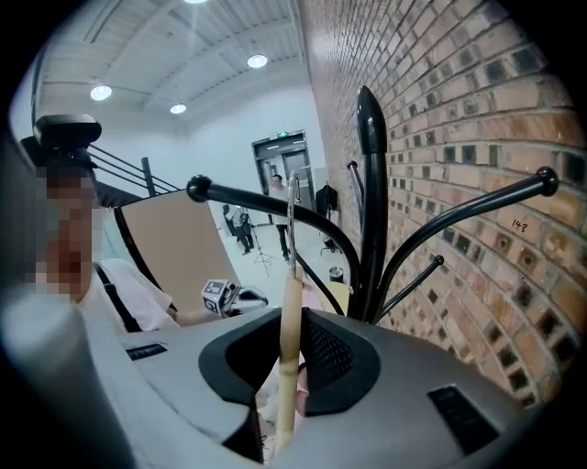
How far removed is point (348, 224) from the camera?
2.083 m

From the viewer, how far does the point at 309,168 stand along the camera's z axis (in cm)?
482.5

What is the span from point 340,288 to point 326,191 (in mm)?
2077

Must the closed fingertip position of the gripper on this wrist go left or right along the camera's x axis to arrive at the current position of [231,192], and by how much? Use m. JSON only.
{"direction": "left", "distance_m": 0.038}

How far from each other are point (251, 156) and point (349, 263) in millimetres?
5690

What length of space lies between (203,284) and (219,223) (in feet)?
13.071

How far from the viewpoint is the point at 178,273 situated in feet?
3.128

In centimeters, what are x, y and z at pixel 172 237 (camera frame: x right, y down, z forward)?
(-99.4, 1.0, 94.8)

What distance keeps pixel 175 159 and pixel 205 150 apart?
139.4 cm

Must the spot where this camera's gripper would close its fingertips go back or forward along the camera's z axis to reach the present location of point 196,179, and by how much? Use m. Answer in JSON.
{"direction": "back", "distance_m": 0.020}

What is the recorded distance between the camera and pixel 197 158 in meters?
4.466

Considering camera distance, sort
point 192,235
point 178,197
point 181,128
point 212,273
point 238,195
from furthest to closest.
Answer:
point 181,128
point 212,273
point 192,235
point 178,197
point 238,195

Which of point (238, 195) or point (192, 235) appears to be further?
point (192, 235)

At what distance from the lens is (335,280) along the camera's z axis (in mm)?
2153

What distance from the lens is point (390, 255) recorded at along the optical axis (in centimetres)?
78.4

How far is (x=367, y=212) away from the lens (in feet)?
0.450

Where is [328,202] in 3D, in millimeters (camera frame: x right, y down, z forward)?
(784, -707, 2801)

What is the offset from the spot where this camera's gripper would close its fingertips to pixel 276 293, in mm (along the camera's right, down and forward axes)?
(-267, 995, 2303)

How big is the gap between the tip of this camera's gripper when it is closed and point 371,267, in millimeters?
113

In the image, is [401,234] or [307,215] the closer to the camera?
[307,215]

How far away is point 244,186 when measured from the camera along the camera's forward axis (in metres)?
5.096

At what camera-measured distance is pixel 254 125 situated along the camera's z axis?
4162 millimetres

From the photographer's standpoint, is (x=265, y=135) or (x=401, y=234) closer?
(x=401, y=234)

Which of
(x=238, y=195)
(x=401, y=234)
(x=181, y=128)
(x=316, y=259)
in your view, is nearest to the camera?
(x=238, y=195)

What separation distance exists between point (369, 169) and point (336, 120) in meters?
2.254

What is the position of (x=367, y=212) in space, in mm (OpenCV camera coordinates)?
(82, -26, 137)

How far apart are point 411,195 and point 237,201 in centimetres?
72.9
